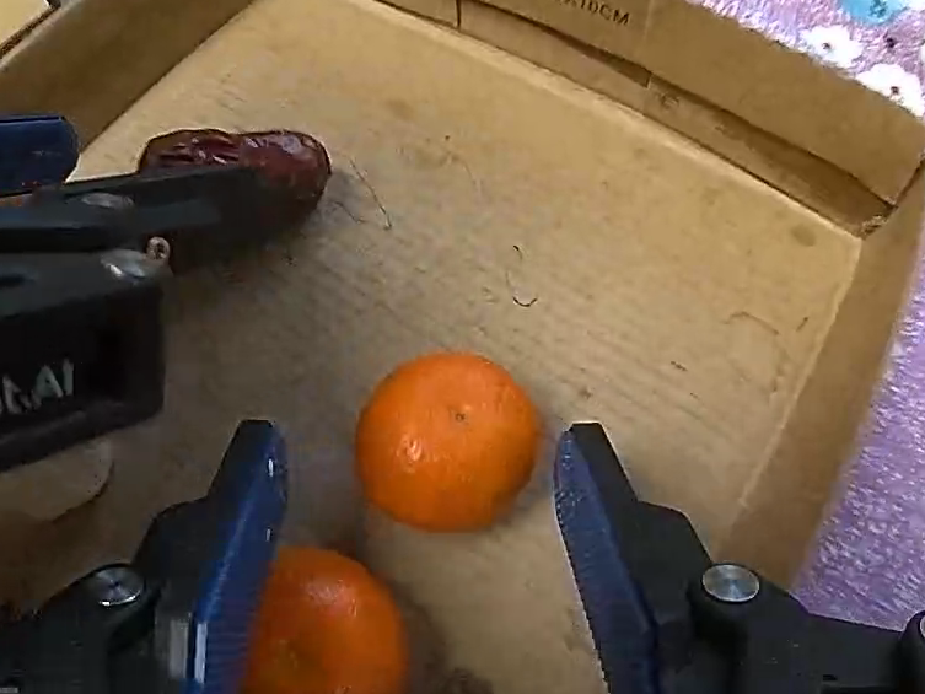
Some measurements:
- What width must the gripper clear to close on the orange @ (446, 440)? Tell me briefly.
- A gripper closing on the orange @ (446, 440) needs an opening of about 1.2 in.
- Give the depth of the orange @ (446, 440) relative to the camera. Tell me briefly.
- The orange @ (446, 440) has a depth from the camera of 4.8 in.
